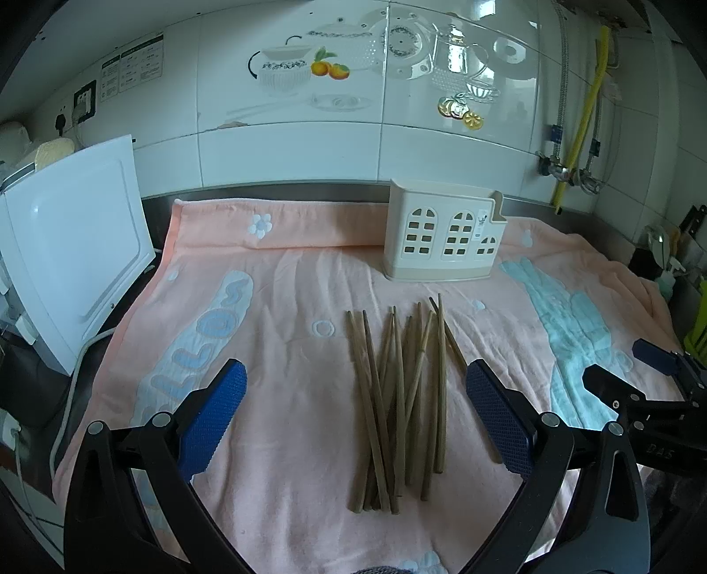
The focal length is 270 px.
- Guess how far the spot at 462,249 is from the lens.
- Relative to the camera, the spot at 462,249 sits at a depth of 393 millimeters.
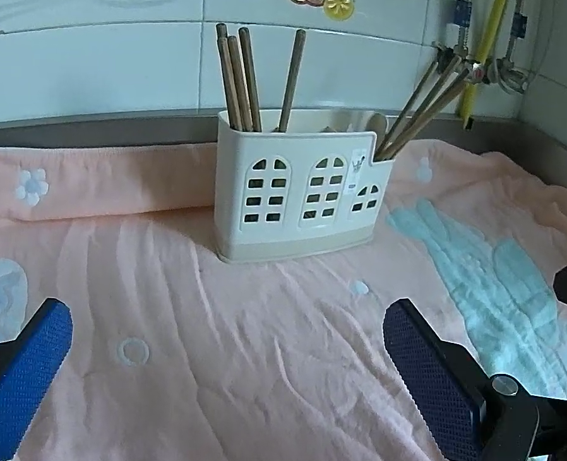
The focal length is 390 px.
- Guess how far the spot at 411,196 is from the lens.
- Relative to the camera, the spot at 411,196 sits at a depth of 584 millimeters.
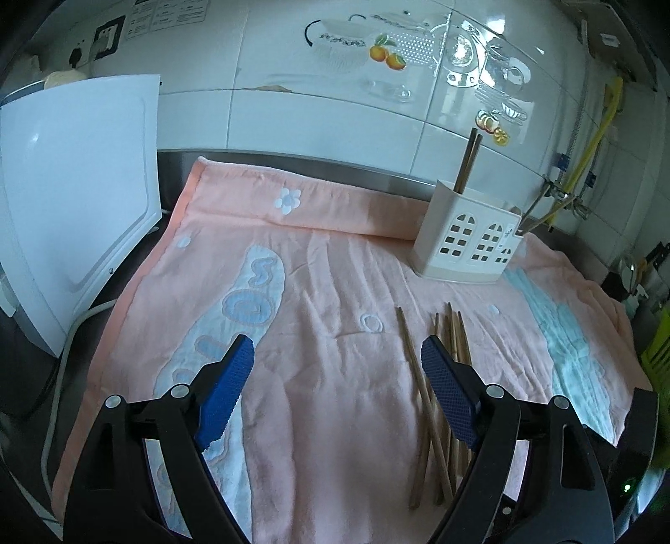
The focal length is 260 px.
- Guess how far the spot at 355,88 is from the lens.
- Relative to the camera, the spot at 355,88 sits at a depth of 342 millimeters.
